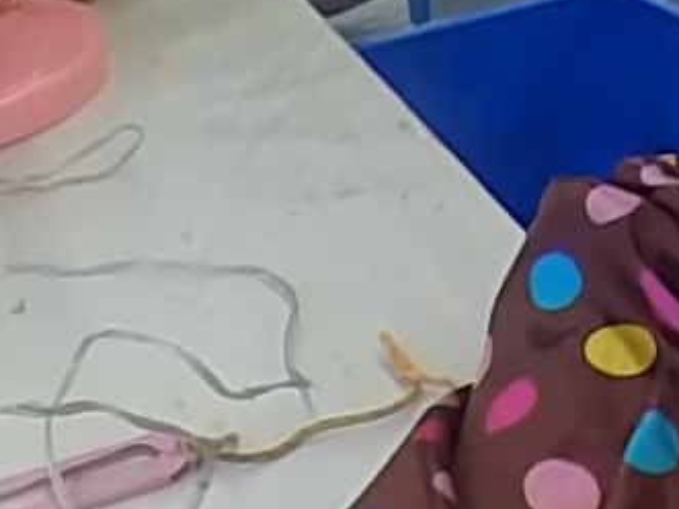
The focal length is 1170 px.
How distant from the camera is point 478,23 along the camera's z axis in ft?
4.513

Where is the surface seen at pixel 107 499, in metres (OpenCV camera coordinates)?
(-0.076, 0.080, 0.378)

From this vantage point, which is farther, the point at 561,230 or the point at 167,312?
the point at 167,312

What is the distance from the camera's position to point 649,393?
0.999 ft

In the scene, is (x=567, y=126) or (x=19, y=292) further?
(x=567, y=126)

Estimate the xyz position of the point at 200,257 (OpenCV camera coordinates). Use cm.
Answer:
(-5.9, 0.1, 49.1)

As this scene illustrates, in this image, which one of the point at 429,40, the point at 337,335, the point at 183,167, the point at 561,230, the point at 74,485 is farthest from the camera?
the point at 429,40

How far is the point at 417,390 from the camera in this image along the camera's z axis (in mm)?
404

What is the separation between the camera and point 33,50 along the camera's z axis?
0.703 meters

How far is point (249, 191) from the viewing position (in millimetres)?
528

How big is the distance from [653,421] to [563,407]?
0.022 m

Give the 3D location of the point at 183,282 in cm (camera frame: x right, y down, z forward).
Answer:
(-6.4, 1.2, 48.0)

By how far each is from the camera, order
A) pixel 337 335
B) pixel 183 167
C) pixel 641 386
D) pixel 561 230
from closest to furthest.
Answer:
pixel 641 386 → pixel 561 230 → pixel 337 335 → pixel 183 167

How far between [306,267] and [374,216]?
0.128 feet

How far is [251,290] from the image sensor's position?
0.475m

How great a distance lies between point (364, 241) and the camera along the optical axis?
0.493 metres

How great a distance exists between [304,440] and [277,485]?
0.020 metres

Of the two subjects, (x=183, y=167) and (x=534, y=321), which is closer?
(x=534, y=321)

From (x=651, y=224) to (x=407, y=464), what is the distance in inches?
3.50

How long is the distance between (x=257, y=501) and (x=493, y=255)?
0.172 m

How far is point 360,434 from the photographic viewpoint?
0.394 m

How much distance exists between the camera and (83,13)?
0.721m

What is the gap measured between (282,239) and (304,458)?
0.437 ft
